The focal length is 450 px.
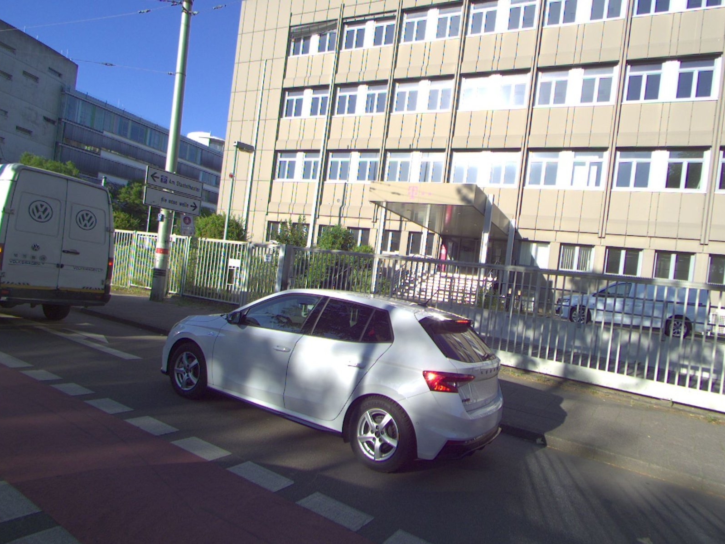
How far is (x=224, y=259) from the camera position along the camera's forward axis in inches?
564

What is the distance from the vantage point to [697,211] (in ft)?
72.2

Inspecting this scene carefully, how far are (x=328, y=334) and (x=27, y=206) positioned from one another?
20.5ft

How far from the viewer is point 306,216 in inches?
1307

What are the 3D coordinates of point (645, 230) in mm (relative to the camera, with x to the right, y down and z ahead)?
(14958, -2143, 22904)

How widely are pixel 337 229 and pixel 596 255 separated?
15.2 meters

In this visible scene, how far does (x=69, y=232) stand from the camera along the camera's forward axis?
26.5 ft

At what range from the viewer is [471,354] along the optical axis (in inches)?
156

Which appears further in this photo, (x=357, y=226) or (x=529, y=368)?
(x=357, y=226)

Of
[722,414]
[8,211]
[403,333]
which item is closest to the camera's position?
[403,333]

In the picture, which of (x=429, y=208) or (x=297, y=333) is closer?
(x=297, y=333)

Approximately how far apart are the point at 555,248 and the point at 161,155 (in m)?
70.4

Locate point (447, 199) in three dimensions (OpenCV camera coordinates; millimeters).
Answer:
(3427, -2795, 17929)

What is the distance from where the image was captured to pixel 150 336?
8.91m

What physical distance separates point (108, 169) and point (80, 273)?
70994 mm

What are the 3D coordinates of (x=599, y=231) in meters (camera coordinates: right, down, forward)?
(13.07, -2.12, 23.95)

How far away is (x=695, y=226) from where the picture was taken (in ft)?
71.9

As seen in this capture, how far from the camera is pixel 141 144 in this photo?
73.7 m

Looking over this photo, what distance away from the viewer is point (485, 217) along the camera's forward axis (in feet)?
62.6

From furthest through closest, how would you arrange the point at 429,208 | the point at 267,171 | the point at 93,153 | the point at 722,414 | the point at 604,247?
the point at 93,153
the point at 267,171
the point at 604,247
the point at 429,208
the point at 722,414

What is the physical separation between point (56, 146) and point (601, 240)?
6970cm

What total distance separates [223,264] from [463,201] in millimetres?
9320

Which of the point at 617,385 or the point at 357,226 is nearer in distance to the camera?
the point at 617,385
